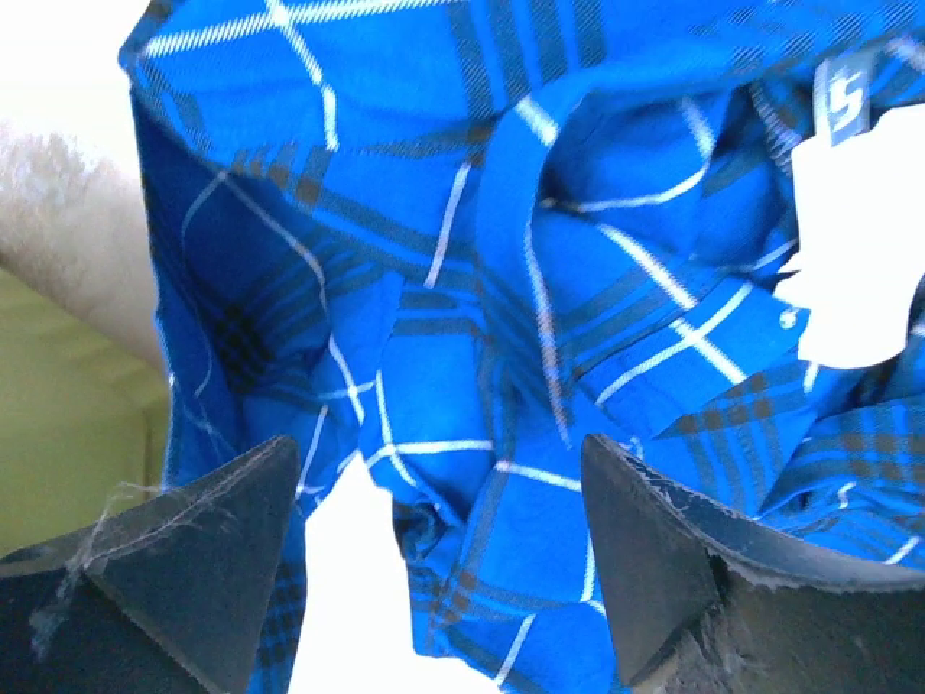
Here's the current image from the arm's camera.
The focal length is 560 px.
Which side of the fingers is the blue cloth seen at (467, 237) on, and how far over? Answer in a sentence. Laterally, the blue cloth seen at (467, 237) lies away from the gripper tips by 0.3 inches to the right.
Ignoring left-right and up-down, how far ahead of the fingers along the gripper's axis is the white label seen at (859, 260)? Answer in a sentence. In the pointing direction, the distance still to close between the jaws and the white label seen at (859, 260) is 2.6 inches.
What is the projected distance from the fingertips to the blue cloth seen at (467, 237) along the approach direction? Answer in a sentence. The gripper's remaining advance to be level with the blue cloth seen at (467, 237) is 2.6 inches.
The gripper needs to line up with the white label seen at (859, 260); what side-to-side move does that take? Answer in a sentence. The arm's lateral step to align the jaws with the white label seen at (859, 260) is 5.5 inches to the right.
